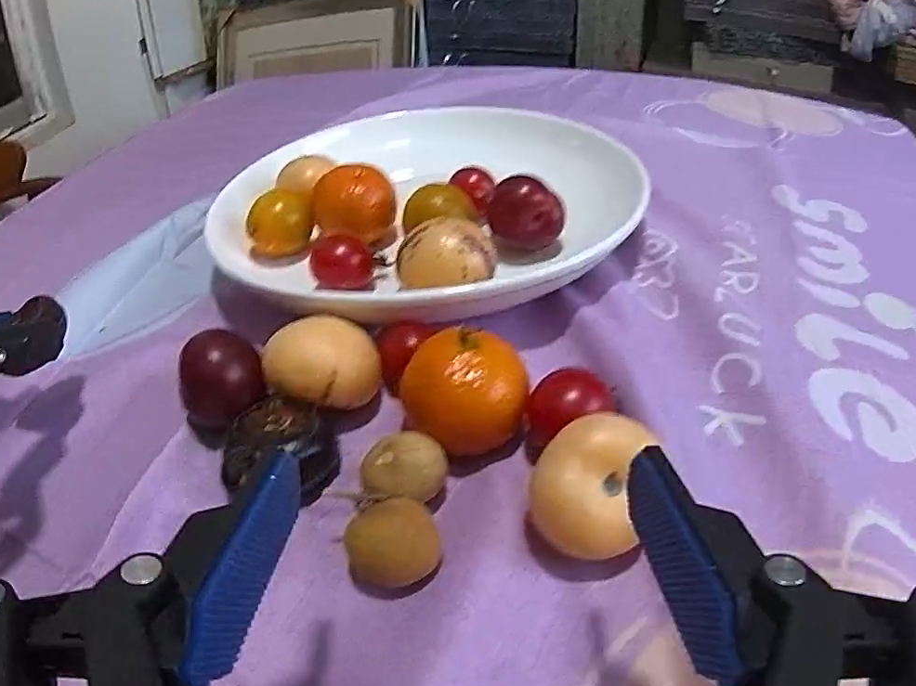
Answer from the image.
### Find which of the plate and the red tomato located at <565, 394> lies farther from the camera.
The plate

### I'm about to grab the pale yellow fruit located at <322, 360>. How wide is it? Measure in mm.
47 millimeters

